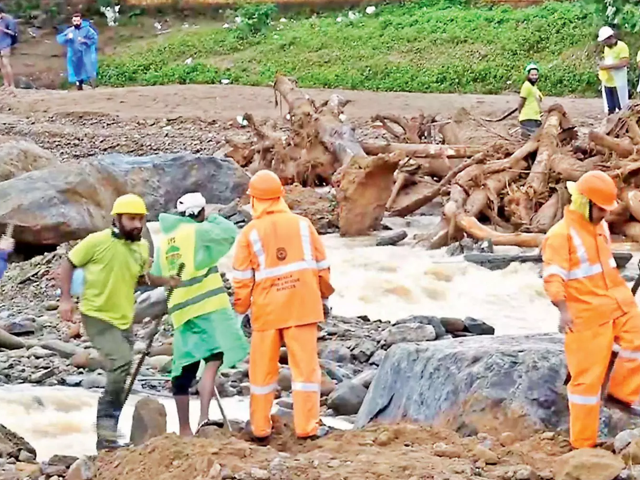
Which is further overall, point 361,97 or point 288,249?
point 361,97

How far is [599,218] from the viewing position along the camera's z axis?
12.6 m

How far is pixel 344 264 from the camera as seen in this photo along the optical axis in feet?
87.4

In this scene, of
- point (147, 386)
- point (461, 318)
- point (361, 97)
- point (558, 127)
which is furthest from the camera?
point (361, 97)

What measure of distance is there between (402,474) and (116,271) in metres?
2.80

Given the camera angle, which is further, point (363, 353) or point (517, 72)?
point (517, 72)

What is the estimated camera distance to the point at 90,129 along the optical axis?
4296 centimetres

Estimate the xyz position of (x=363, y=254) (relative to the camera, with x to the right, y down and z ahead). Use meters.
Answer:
(0.43, 0.14, 27.34)

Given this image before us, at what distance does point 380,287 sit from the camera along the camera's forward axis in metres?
25.2

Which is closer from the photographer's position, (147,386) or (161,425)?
(161,425)

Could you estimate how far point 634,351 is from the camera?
12.5 m

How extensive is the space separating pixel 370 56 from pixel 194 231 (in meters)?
41.0

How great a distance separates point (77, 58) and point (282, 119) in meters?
11.9

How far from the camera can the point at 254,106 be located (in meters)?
46.3

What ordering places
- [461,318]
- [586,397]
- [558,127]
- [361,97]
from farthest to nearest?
[361,97] → [558,127] → [461,318] → [586,397]

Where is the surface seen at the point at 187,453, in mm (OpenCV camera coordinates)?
(-544, 881, 11513)

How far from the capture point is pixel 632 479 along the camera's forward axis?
1107cm

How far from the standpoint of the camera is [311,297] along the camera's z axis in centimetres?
1296

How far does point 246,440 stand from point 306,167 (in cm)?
1870

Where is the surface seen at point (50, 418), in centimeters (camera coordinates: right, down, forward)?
(-160, 106, 1667)

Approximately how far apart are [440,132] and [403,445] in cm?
2096

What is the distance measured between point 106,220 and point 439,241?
391 cm

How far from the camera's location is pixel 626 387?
12695mm
